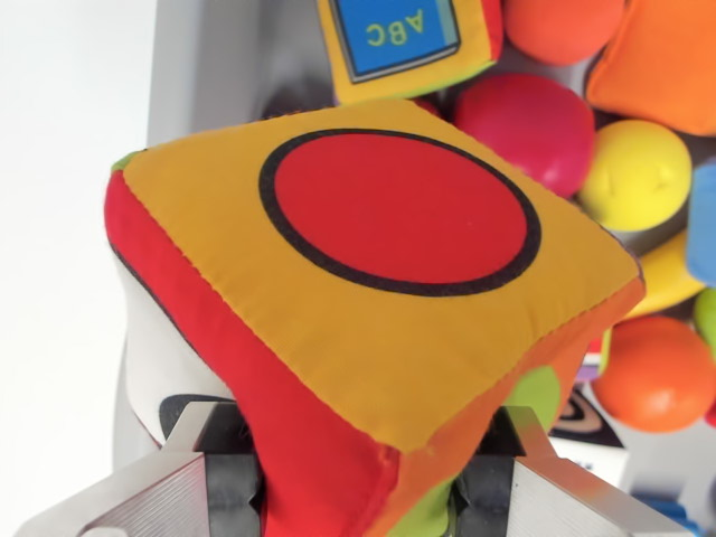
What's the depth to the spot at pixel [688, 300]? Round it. 14 inches
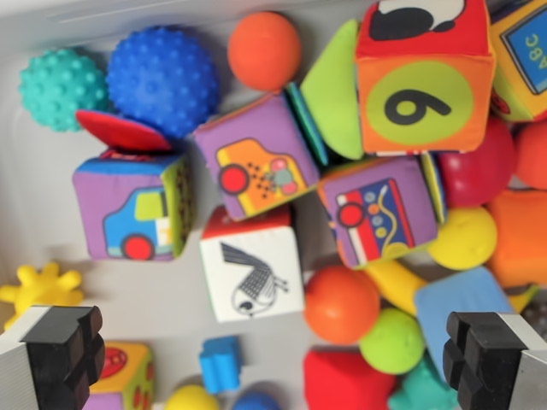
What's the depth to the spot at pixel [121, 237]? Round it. 14 inches
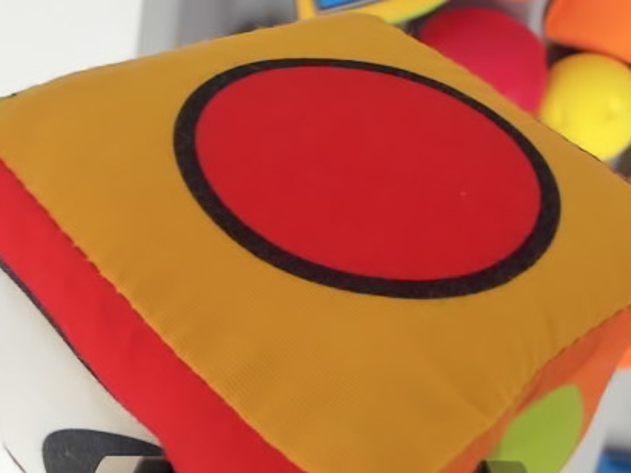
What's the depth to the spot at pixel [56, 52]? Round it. 18 inches
